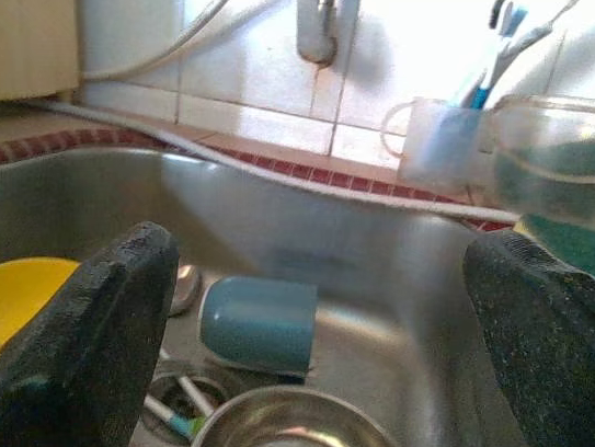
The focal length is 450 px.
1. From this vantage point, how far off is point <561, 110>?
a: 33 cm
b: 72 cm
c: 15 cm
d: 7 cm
a
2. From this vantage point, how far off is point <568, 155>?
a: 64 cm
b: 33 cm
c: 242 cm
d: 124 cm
b
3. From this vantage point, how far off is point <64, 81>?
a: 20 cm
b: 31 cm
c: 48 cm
c
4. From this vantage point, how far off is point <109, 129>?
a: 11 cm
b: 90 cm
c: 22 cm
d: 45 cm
d
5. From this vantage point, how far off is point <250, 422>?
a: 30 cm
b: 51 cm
a
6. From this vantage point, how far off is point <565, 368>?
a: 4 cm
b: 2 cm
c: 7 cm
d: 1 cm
c
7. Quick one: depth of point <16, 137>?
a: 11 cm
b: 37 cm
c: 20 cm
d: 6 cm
b
